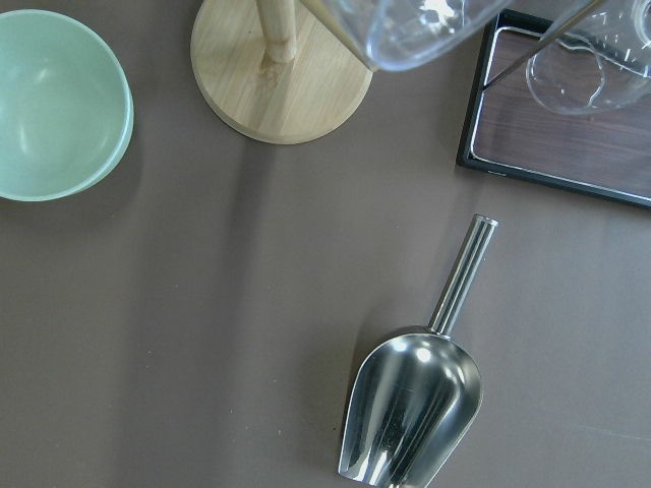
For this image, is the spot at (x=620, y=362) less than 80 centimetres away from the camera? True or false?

true

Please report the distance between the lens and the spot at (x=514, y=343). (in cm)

Around 40.0 centimetres.

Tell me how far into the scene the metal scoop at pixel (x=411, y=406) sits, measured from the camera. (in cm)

Its depth is about 37.3 centimetres.

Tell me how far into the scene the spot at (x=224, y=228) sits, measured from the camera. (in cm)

That's 38.9 centimetres.

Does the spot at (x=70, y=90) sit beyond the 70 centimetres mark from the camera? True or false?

false

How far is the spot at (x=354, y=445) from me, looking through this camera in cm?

Maybe 38.2 centimetres.

